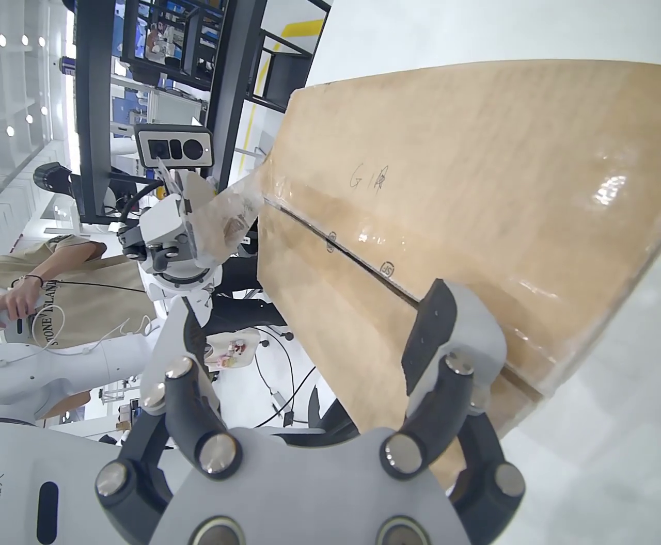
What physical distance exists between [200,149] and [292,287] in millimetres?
166

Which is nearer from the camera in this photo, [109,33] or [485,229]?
[485,229]

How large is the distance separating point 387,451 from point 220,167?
816 mm

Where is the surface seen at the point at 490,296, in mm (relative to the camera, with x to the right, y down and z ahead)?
(69, 10, 103)

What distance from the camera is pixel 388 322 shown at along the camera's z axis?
0.488 feet

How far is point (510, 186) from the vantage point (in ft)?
0.326

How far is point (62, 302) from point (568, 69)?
1.061 m

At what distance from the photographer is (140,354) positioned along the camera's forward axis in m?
0.505

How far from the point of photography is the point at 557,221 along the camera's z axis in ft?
0.280

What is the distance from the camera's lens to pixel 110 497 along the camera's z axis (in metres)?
0.051

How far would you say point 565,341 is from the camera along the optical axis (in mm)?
81

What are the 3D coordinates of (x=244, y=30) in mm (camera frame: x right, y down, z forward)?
(-209, -611, 569)

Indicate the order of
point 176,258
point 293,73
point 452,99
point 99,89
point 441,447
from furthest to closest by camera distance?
1. point 293,73
2. point 99,89
3. point 176,258
4. point 452,99
5. point 441,447

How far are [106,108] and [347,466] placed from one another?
999 mm

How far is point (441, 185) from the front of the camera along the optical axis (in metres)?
0.125

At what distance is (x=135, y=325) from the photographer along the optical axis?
74.2cm

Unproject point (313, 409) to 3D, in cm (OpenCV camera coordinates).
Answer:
(-4.9, 48.5, 87.5)

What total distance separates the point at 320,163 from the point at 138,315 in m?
0.821

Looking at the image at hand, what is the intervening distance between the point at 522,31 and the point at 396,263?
0.979 feet

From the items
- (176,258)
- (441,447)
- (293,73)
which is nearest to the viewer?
(441,447)

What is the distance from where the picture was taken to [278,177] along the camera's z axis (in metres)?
0.278

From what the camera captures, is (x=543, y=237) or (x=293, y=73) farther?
(x=293, y=73)

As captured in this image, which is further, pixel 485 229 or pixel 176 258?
pixel 176 258
